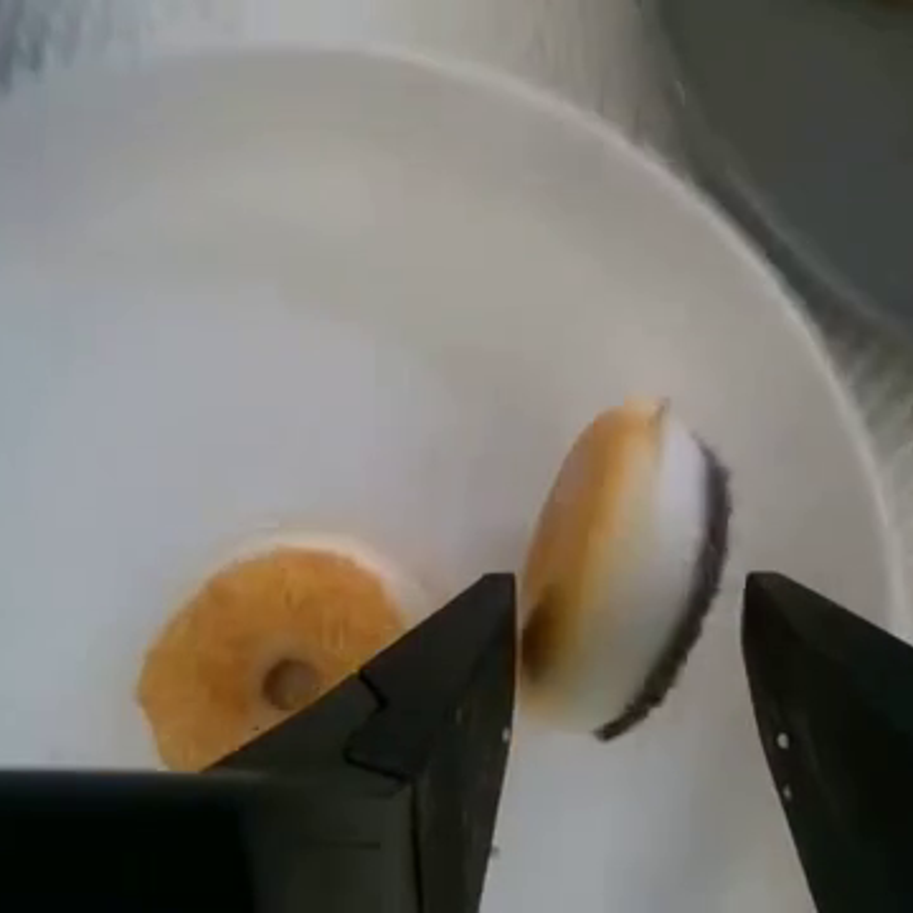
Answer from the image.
To switch this shot from landscape to portrait, suppose you rotate it a quarter turn to the right, clockwise. Would the chocolate-iced mini donut seen at column 625, row 589 then sit below or above the orange mini donut seen at column 272, row 658?
(A) above
(B) below

B

Using column numbers that increase to the right, is the column of the orange mini donut seen at column 272, row 658 the bigger number compared with the chocolate-iced mini donut seen at column 625, row 589?
(A) no
(B) yes

A

